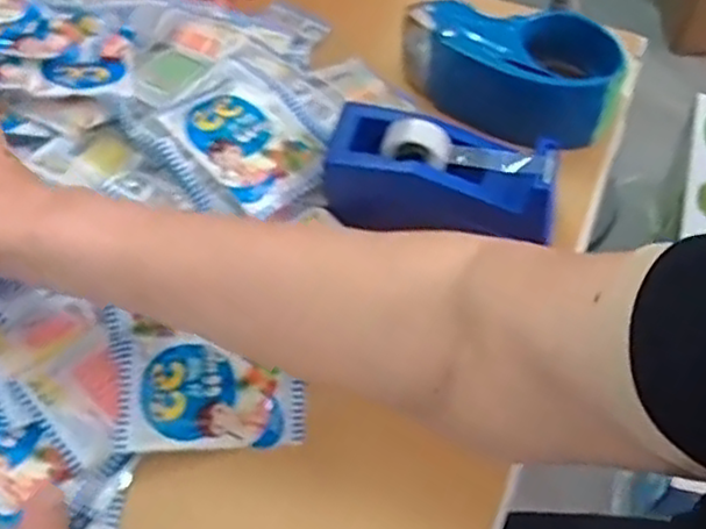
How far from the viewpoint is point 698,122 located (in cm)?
113.9

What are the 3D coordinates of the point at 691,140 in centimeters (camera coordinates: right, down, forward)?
(49.9, -18.4, 113.5)

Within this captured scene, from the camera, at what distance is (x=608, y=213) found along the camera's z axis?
1.31 meters

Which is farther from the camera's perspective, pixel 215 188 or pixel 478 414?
pixel 215 188

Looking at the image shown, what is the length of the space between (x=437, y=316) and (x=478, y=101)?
0.884ft

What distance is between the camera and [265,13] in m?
0.69

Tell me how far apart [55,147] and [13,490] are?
0.694 feet

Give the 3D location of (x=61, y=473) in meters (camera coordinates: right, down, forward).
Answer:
(-0.156, 0.111, 0.444)

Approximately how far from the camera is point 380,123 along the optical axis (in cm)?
52.3

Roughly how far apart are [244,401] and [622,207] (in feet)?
3.28

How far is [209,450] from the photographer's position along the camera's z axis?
0.46 meters

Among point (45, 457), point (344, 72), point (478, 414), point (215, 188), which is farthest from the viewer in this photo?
point (344, 72)

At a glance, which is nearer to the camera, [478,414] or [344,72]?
[478,414]

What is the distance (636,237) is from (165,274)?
3.538ft

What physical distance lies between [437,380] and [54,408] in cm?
21.7

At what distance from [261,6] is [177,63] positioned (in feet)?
0.48

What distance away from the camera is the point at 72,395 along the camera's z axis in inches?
18.04

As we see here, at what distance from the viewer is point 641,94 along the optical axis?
144.4 centimetres

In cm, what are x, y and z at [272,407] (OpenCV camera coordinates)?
(-4.7, 8.4, 47.9)

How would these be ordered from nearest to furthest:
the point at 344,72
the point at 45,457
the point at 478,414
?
the point at 478,414 → the point at 45,457 → the point at 344,72

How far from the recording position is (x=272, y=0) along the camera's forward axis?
694 millimetres

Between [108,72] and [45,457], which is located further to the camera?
[108,72]

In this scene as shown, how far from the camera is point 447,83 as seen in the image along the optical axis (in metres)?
0.59
